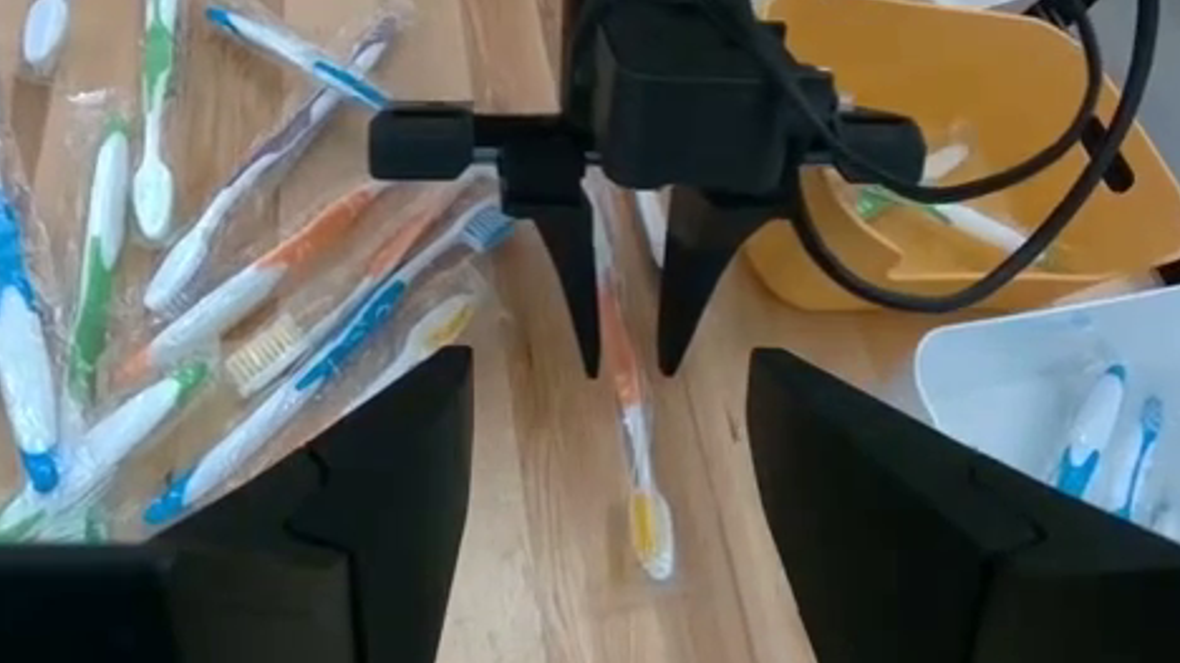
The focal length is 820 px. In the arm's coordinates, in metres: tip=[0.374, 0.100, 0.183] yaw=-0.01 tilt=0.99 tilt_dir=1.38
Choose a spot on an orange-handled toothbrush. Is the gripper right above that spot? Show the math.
Orange-handled toothbrush: pixel (639, 470)
Where the gripper would land: (407, 625)
Error right in the picture ≈ 0.082 m
Error up in the picture ≈ 0.058 m
Picture right, in the arm's axes = (cos(yaw), sin(yaw)) = (cos(-0.01), sin(-0.01)) = (1.000, -0.010)
Picture up, in the arm's axes = (-sin(yaw), cos(yaw)) = (0.010, 1.000)
Move = error right · picture right + error up · picture up = 0.082 · (1.000, -0.010) + 0.058 · (0.010, 1.000) = (0.083, 0.057) m
New position = tip + move = (0.374, 0.100) + (0.083, 0.057) = (0.457, 0.157) m
Distance to move = √(0.083² + 0.057²) = 0.101 m
Lined up (within 0.02 m)? 0.101 ≥ 0.02, so no
